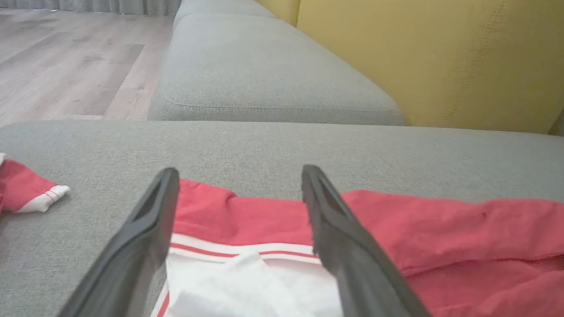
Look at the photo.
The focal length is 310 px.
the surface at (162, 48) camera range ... 215 centimeters.
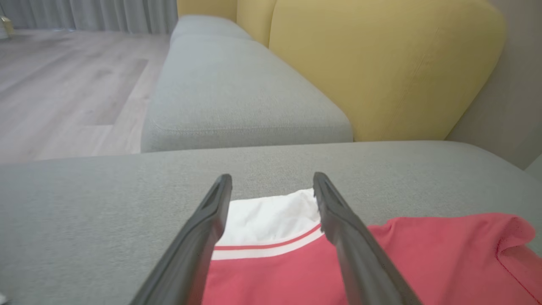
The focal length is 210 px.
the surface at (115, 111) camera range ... 110 centimeters.
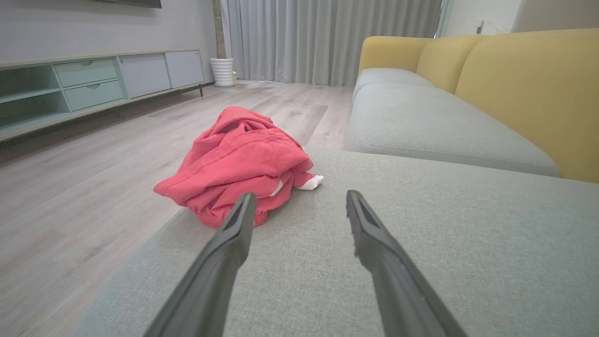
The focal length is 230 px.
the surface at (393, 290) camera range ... 6 centimeters.
